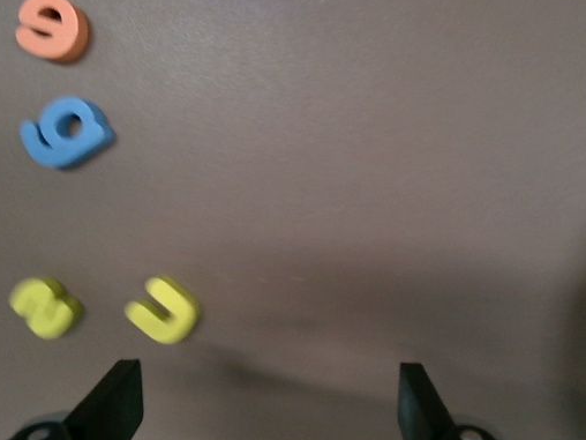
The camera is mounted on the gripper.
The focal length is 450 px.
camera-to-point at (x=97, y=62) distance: 190mm
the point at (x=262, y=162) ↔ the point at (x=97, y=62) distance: 82mm
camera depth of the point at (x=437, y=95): 183mm
